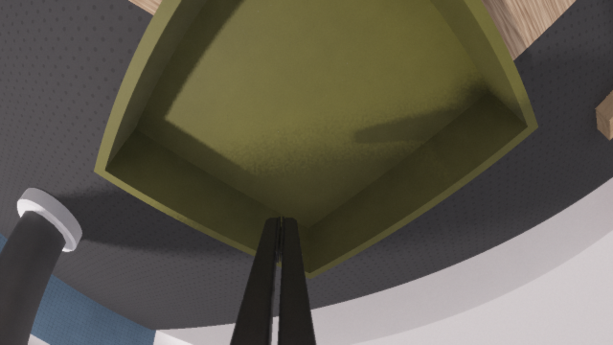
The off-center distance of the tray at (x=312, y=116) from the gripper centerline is 0.015 meters to the right.
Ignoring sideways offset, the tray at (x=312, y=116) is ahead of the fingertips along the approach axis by 0.059 meters.
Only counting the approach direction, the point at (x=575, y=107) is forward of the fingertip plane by 0.064 meters.
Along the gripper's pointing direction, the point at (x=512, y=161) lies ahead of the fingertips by 0.067 meters.
